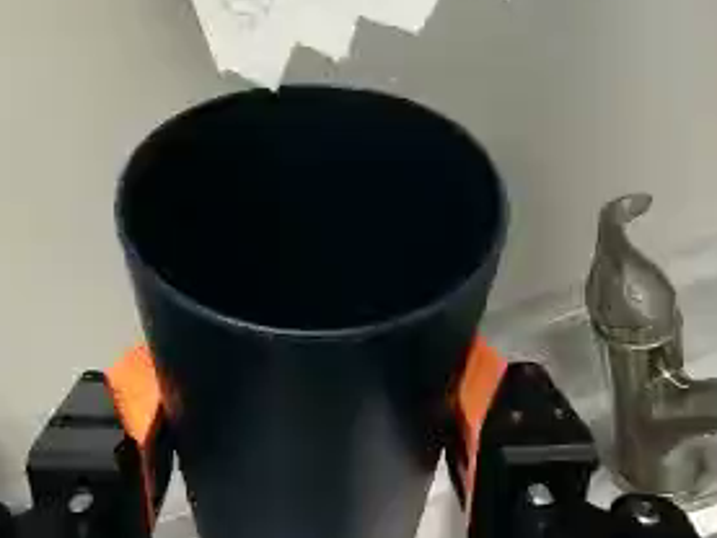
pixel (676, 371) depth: 0.391m.
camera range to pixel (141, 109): 0.368m.
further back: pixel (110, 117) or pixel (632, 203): Pixel (110, 117).
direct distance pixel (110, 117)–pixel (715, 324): 0.475m.
